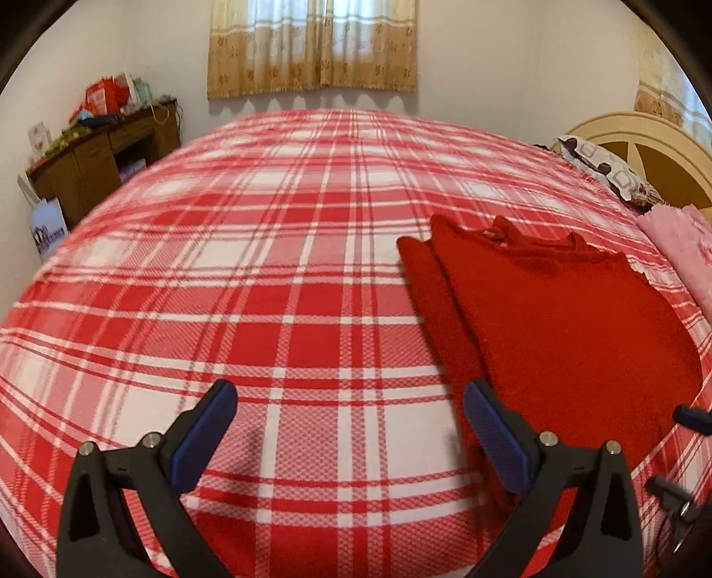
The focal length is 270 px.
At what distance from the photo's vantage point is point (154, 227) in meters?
0.252

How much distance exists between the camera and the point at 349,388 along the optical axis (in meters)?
0.147

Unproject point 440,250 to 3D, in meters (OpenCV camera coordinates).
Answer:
(0.071, -0.041, 0.197)

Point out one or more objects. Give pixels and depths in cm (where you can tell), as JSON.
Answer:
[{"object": "bed", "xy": [267, 266], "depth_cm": 21.6}, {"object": "headboard", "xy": [658, 146]}]

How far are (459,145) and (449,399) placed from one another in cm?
70.7

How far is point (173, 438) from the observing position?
6.6cm

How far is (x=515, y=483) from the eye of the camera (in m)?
0.057

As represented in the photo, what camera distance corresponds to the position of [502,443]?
0.233 feet

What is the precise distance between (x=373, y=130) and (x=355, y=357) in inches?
26.06

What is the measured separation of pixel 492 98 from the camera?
1366mm

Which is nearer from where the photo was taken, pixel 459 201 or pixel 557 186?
pixel 459 201

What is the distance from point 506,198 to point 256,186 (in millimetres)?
370

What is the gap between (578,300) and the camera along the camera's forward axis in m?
0.195

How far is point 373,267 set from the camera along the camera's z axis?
0.219 metres

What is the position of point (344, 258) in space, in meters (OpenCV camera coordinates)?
(-0.003, -0.038, 0.226)

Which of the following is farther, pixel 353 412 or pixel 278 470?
pixel 353 412

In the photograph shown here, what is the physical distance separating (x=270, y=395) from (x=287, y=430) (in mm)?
23

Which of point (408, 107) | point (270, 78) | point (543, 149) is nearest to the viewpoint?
point (543, 149)
